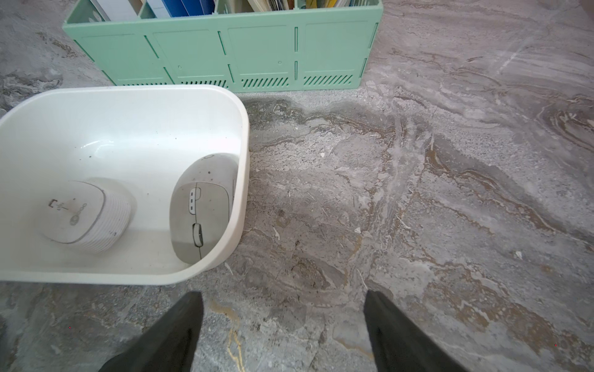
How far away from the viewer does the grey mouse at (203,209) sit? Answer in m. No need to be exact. roughly 0.18 m
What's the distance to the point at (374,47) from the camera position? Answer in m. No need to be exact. roughly 0.31 m
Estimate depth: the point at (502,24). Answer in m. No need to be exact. roughly 0.31 m
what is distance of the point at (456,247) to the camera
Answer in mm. roughly 197 mm
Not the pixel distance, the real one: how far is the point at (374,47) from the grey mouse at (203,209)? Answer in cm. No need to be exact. roughly 32 cm
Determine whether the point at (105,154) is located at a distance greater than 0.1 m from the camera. yes
